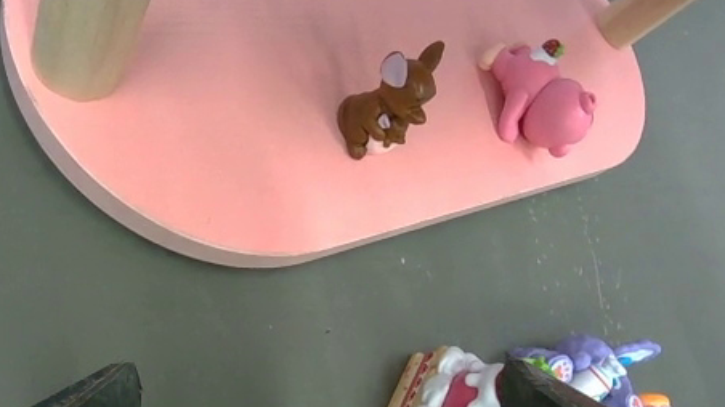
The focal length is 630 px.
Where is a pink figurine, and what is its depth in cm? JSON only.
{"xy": [549, 108], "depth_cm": 31.0}
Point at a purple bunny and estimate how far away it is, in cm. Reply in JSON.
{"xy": [584, 361], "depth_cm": 29.1}
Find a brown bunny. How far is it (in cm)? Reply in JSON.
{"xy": [374, 119], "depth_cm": 25.6}
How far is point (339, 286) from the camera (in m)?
0.282
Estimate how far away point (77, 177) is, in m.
0.214
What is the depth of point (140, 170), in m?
0.219
